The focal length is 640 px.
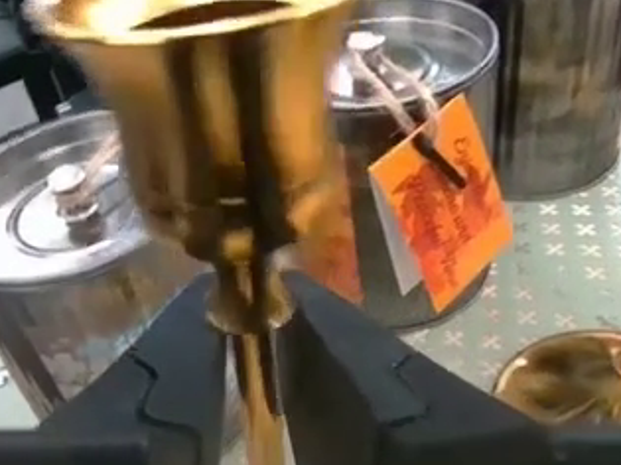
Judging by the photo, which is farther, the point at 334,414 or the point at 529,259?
the point at 529,259

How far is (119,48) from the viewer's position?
0.194 ft

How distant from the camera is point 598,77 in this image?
238mm

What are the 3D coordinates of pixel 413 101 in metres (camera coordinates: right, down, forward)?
(0.026, -0.034, 0.170)

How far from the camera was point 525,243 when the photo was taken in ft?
0.827

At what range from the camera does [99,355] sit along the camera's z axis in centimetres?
15.3

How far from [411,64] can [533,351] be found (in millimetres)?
93

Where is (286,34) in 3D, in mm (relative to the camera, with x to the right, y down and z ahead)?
(-2, -19, 61)

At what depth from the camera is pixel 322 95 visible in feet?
0.226

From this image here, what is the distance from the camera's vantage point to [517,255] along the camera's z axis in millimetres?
248

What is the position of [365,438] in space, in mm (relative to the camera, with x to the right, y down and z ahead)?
(5, 21, 70)

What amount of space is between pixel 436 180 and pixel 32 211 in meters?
0.110

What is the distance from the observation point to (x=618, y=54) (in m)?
0.235

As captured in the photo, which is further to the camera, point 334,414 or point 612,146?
point 612,146

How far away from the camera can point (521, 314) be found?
0.227 metres

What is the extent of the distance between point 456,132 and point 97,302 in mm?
102

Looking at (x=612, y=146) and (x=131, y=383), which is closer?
(x=131, y=383)

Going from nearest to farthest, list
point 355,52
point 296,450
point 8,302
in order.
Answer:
point 296,450
point 8,302
point 355,52

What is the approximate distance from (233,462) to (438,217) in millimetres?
87

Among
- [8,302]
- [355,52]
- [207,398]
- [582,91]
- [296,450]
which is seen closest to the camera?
[207,398]

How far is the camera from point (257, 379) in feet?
0.310

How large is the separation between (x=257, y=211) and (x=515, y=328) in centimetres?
17.1

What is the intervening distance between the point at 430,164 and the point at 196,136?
116mm
